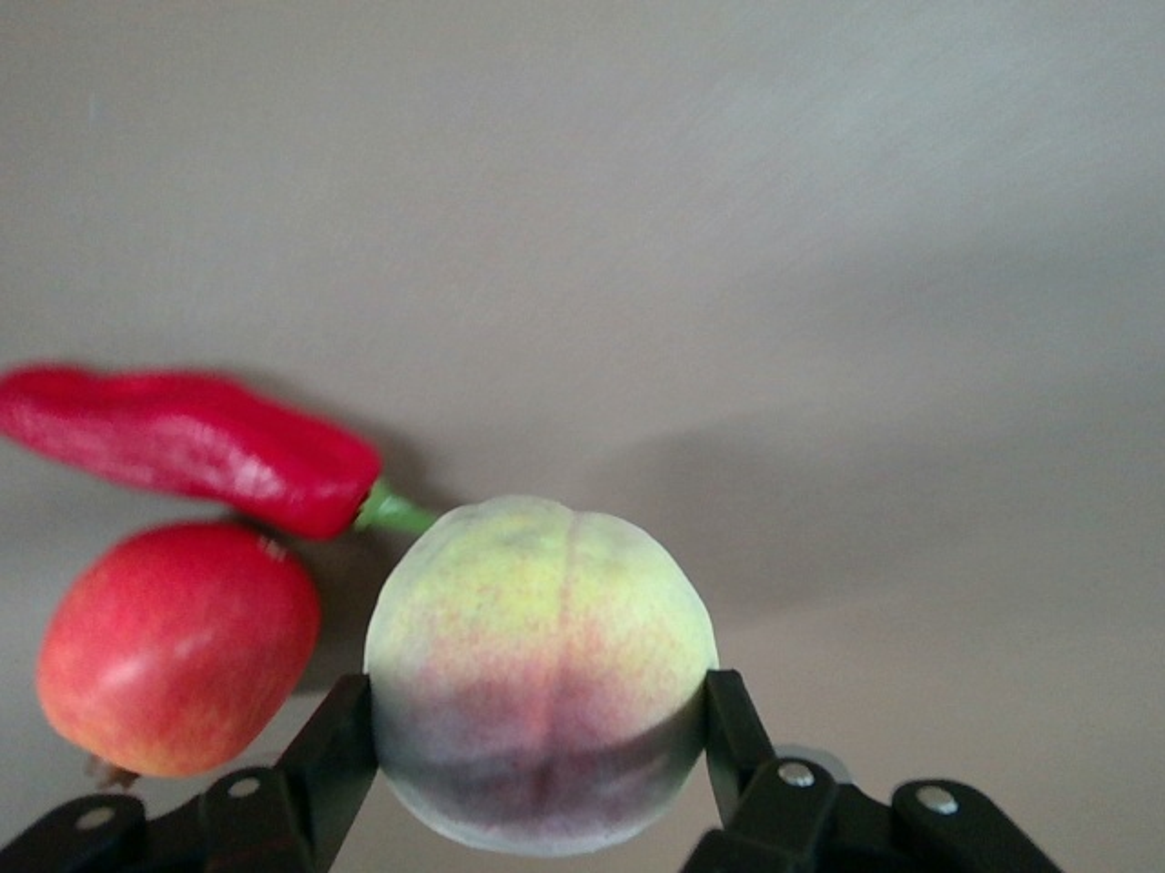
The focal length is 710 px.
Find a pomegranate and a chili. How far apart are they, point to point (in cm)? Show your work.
Pomegranate: at (173, 644), depth ≈ 19.0 cm
Chili: at (184, 446), depth ≈ 21.2 cm
Gap in the image plane ≈ 5.5 cm
Depth gap = 21.2 - 19.0 = 2.2 cm
Straight-line distance = sqrt(gap in the image plane^2 + depth gap^2) = sqrt(5.5^2 + 2.2^2) = 5.9 cm
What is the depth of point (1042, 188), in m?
0.244
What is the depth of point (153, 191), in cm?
23.2
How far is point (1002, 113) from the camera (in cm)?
23.9
